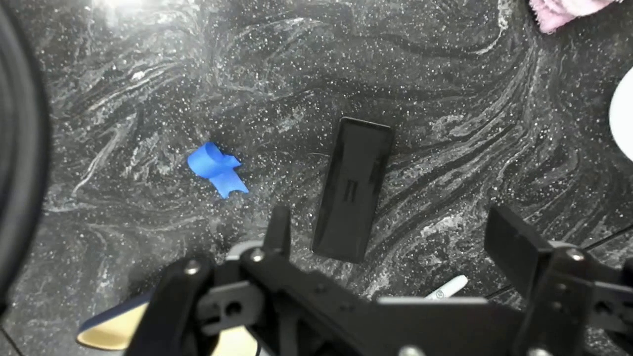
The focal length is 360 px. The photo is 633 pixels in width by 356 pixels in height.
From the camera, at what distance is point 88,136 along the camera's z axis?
342mm

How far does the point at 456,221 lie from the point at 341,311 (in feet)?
0.912

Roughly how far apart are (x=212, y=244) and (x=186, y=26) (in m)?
0.201

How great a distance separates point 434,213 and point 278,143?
0.158m

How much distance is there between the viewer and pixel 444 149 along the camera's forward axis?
32.6 centimetres

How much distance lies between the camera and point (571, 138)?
31.8cm

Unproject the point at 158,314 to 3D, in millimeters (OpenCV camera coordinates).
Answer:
(-39, 33, 88)

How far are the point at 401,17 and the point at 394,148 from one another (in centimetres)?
11.2

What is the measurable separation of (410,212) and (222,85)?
0.207m

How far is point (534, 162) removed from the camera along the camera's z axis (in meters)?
0.322

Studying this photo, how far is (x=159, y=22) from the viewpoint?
1.060 feet

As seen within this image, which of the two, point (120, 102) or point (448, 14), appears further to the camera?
point (120, 102)

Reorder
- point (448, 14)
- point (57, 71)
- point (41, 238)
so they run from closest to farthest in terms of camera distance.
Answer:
point (448, 14) → point (57, 71) → point (41, 238)

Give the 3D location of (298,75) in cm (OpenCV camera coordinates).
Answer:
(-1.8, -9.2, 32.3)

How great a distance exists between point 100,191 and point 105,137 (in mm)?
52

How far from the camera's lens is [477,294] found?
0.342 meters

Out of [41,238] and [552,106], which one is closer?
[552,106]

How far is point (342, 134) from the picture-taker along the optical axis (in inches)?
12.88

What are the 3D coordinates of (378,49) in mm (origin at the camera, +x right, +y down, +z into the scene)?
(51, -113, 316)

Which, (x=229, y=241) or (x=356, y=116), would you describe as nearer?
(x=356, y=116)

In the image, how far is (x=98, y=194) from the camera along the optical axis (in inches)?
13.77

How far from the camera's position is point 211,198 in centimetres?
34.3

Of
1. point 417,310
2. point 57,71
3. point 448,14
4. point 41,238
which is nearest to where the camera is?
point 417,310
